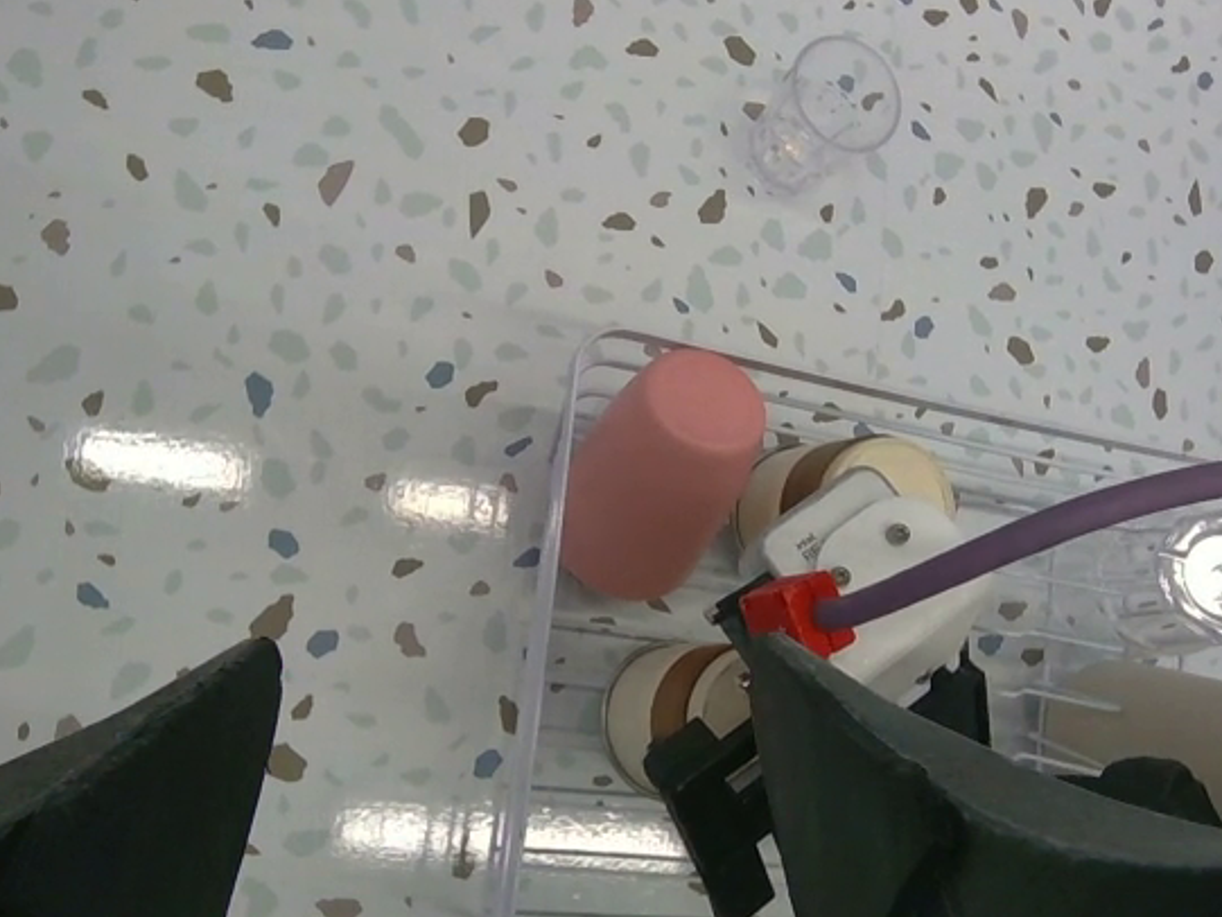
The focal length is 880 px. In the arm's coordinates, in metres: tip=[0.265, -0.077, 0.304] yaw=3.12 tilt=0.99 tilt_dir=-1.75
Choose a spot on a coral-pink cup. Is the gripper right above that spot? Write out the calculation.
Coral-pink cup: at (665, 464)
Where the gripper would land: (394, 630)
Error right in the picture ≈ 0.092 m
Error up in the picture ≈ 0.065 m
Picture right, in the arm's axes = (cos(yaw), sin(yaw)) = (cos(3.12), sin(3.12)) = (-1.000, 0.022)
Picture up, in the arm's axes = (-sin(yaw), cos(yaw)) = (-0.022, -1.000)
Move = error right × picture right + error up × picture up = 0.092 × (-1.000, 0.022) + 0.065 × (-0.022, -1.000) = (-0.093, -0.063) m
Goal = tip + move = (0.265, -0.077) + (-0.093, -0.063) = (0.172, -0.140) m
Distance to move = √((-0.093)² + (-0.063)²) = 0.112 m
Lined up (within 0.02 m)? 0.112 ≥ 0.02, so no
